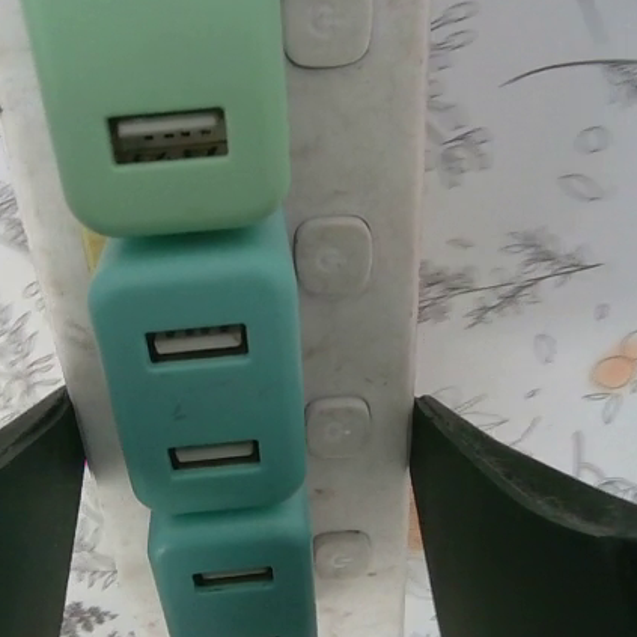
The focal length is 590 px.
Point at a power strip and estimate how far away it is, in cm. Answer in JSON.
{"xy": [354, 21], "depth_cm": 9.3}
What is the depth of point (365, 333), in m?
0.118
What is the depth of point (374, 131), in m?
0.101
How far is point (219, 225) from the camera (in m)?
0.085
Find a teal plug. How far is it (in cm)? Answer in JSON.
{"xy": [234, 571], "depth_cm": 11.1}
